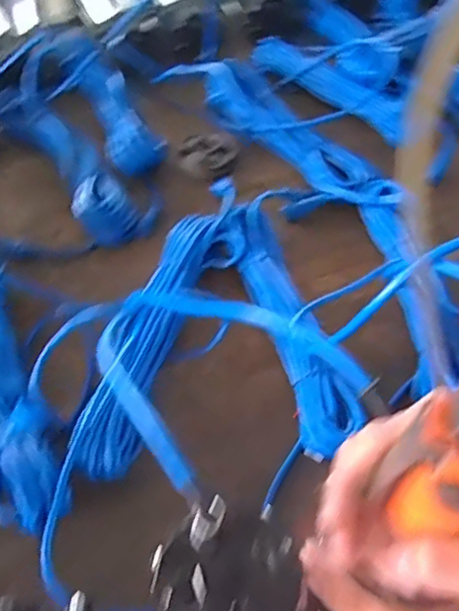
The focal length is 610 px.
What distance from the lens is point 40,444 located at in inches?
24.49

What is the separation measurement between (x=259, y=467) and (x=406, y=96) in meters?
0.631

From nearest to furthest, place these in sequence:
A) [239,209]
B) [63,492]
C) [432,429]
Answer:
[432,429] < [63,492] < [239,209]

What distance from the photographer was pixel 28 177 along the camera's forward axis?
2.985 feet

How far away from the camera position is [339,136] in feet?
3.244

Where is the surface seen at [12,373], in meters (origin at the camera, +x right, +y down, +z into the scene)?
(-0.230, 0.072, 0.683)

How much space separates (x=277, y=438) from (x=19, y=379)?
29.4 cm

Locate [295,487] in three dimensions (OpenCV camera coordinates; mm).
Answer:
(68, 184, 618)

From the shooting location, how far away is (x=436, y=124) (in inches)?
37.59

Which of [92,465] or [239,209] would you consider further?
[239,209]

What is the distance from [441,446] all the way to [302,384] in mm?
419

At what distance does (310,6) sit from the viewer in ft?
3.571

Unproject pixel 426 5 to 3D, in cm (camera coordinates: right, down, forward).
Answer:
(36.9, -56.2, 108.4)

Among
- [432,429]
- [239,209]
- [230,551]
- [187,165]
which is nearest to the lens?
[432,429]

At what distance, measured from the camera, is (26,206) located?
0.897 metres

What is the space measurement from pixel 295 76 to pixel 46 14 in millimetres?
512

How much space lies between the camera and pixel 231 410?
0.723 m

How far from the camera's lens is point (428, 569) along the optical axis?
24.3 centimetres

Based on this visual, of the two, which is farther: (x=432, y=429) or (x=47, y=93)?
(x=47, y=93)

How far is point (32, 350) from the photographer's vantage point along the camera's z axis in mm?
722

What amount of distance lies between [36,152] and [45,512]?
544mm

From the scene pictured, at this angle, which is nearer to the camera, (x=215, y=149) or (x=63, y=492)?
(x=63, y=492)
